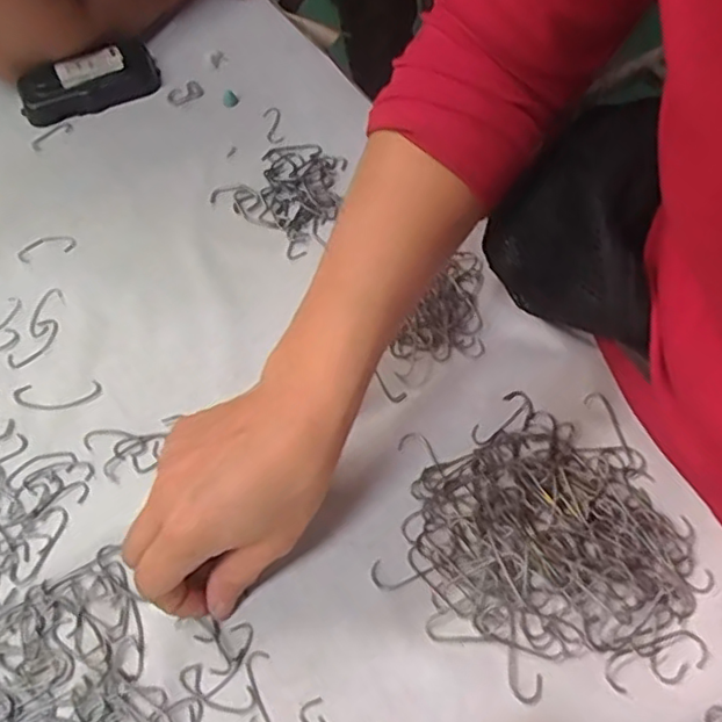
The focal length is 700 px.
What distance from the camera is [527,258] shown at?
37.9 centimetres

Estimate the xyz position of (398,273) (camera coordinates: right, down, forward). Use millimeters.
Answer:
(17, -40, 315)

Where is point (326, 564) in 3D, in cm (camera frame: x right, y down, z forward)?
(-1.8, 10.0, 35.5)

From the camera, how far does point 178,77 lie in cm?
55.2

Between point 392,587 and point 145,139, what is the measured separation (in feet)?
1.220

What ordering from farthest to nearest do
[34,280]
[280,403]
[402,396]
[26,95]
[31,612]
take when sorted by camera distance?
[26,95] → [34,280] → [402,396] → [31,612] → [280,403]

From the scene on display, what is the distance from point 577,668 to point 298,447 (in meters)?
0.162

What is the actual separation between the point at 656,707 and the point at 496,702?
68mm

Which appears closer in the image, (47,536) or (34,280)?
(47,536)

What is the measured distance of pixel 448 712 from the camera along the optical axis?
1.060 feet

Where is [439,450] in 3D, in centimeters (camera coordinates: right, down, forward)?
(4.1, 4.7, 37.9)

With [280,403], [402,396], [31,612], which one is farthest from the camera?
[402,396]

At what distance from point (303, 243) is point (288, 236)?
0.012 m

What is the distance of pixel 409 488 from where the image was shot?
14.56 inches

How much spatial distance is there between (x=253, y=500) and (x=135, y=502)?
0.113 m

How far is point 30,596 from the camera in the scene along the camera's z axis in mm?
348

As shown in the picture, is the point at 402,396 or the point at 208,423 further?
the point at 402,396

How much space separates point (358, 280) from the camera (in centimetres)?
30.9

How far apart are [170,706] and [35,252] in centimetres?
29.7

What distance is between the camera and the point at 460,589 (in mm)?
346

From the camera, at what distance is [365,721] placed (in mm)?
321

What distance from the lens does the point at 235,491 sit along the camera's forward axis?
294mm

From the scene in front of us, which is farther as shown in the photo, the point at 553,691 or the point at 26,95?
the point at 26,95
